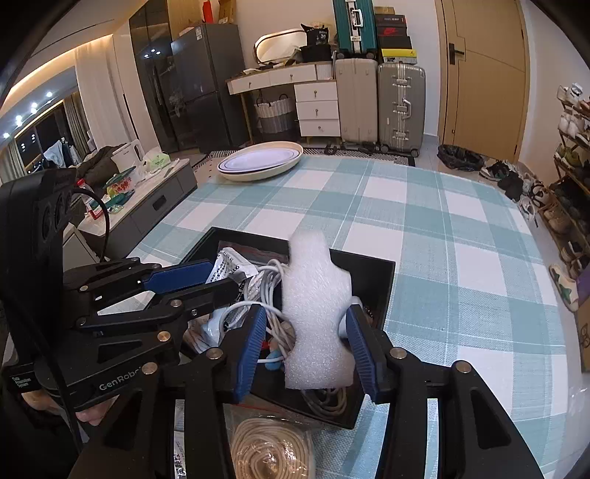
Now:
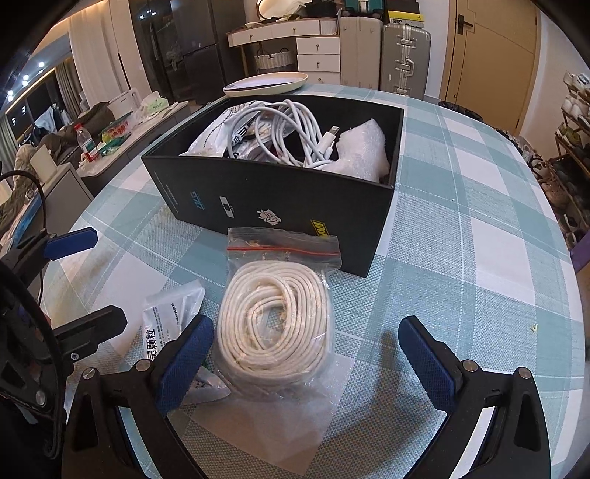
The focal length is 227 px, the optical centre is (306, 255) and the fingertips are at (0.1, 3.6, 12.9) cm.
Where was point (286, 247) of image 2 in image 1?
[279, 411]
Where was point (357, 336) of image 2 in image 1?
[333, 472]
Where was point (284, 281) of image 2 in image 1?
[276, 444]
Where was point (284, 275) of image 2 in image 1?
[276, 439]
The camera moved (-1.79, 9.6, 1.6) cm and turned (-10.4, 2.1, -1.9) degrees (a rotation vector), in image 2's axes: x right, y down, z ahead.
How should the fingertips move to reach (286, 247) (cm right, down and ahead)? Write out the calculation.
Same point in image 1: (279, 411)
Lens distortion: too large to triangulate
Depth by eye: about 14.1 cm
Right of the camera = (x - centre x) * depth / focal length = (286 - 306) * 14.1 / 227 = -1.2 cm
Down from the camera = (y - centre y) * depth / focal length = (247 - 255) * 14.1 / 227 = -0.5 cm
Offset = (right, down, depth) - fingertips = (-1.2, -0.5, 14.1) - (0.1, 3.6, 12.9) = (-1.3, -4.1, 1.2) cm
Between the fingers? no
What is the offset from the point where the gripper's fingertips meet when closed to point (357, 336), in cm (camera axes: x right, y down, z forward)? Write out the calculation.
Same point in image 1: (333, 472)
Lens distortion: too large to triangulate
Depth by eye: about 12.3 cm
Right of the camera: about 2.9 cm
Down from the camera: about 4.7 cm
Offset = (right, down, depth) - fingertips = (2.9, 4.7, 12.3) - (0.1, 3.6, 12.9) = (2.8, 1.1, -0.6) cm
Between the fingers? maybe
